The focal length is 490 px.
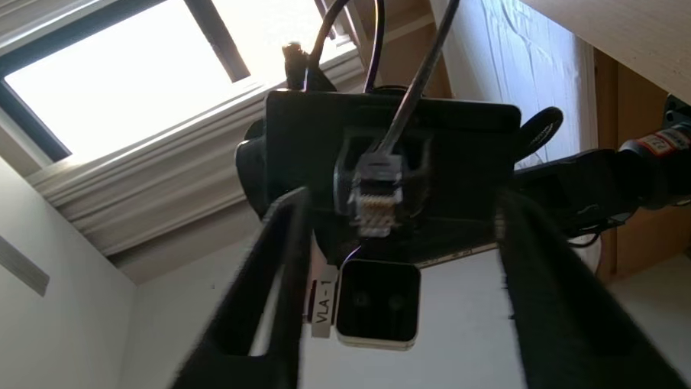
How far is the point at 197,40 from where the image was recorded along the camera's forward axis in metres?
2.468

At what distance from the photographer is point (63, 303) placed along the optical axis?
238.7cm

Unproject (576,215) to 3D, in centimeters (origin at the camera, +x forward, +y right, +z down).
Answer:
(52.5, 25.2, 2.3)

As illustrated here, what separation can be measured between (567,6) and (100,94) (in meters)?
2.469

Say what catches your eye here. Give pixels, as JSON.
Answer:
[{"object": "plug", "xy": [374, 199]}]

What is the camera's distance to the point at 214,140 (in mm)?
2617

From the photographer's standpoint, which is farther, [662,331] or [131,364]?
[131,364]

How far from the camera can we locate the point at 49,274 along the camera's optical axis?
239.5cm

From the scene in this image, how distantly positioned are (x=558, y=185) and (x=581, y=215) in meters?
0.042

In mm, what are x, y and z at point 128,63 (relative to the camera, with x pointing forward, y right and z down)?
(2488, -1060, -637)

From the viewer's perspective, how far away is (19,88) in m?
2.486

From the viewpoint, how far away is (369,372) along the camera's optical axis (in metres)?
2.085

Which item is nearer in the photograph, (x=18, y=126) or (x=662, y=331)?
(x=662, y=331)

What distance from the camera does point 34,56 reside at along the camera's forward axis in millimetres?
2407

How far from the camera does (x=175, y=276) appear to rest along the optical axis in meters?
2.946

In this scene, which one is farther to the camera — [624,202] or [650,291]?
[650,291]

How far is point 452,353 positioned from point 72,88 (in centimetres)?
222.2

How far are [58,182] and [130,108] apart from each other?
53.9 cm
